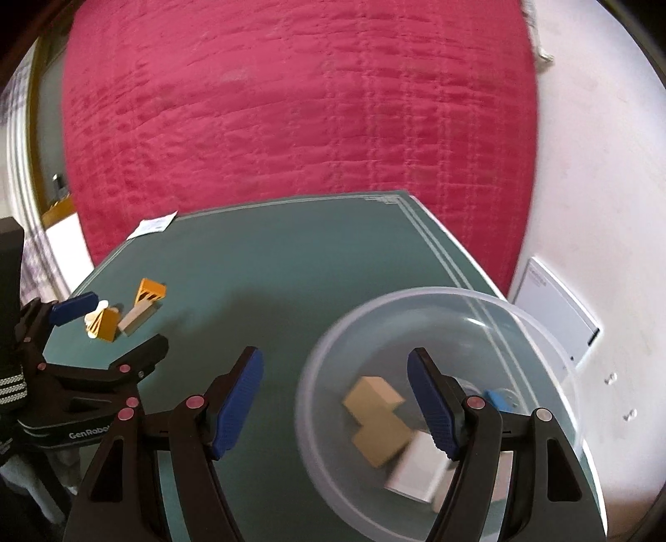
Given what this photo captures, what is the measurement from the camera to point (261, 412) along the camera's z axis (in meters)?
0.179

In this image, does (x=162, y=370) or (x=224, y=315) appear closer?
(x=162, y=370)

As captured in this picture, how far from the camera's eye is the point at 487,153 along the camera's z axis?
0.590 meters

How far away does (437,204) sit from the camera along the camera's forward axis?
67.8cm

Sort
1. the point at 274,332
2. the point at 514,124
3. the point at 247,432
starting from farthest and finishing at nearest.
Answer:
the point at 514,124 → the point at 274,332 → the point at 247,432

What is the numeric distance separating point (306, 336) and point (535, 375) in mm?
230

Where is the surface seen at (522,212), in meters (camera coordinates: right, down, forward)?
(0.657, -0.241, 0.692)

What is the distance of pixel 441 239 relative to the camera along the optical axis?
1.294 ft

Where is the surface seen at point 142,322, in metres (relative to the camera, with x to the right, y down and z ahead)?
(-0.252, 0.054, 0.266)

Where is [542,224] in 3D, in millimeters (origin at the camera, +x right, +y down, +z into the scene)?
(724, -200, 655)

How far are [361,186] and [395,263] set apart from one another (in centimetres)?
38.9

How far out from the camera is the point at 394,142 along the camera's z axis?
1.943 ft

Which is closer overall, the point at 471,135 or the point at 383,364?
the point at 383,364

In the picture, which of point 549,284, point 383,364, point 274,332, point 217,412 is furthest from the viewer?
point 549,284

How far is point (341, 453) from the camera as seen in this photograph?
0.480 feet

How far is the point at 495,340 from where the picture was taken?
21.3cm

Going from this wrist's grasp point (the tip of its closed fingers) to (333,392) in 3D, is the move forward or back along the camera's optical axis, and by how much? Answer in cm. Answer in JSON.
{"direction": "forward", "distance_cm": 5.1}

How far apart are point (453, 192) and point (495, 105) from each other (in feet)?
1.063

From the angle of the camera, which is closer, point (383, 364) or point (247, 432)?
point (247, 432)

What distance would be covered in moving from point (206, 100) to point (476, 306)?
29.38 inches

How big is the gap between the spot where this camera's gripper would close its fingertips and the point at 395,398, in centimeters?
7.8

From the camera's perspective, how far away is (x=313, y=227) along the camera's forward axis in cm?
45.9

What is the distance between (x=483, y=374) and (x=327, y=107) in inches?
25.27

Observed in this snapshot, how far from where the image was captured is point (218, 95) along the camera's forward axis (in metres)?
0.490

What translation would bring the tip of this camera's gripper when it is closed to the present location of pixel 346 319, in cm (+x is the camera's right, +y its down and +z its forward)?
(1.0, -0.5, 8.4)

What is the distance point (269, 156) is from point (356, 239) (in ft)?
1.254

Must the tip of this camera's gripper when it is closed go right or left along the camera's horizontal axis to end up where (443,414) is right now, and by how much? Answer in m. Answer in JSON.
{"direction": "right", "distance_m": 0.035}
